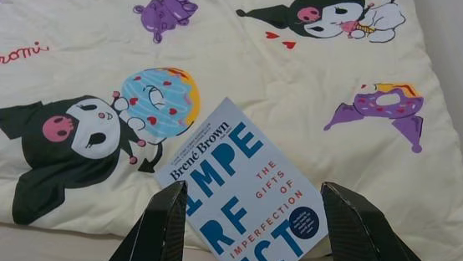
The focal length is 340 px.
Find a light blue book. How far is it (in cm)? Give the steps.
Location: (244, 197)
Edges: (189, 138), (297, 260)
Span in the image = sqrt((297 - 189)^2 + (260 - 138)^2) = 163 px
True span ≈ 19.1 cm
Depth = focal length * true span / span in the image = 340 * 19.1 / 163 = 39.8 cm
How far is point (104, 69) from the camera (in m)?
0.528
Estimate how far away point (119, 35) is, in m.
0.577
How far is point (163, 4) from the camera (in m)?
0.609
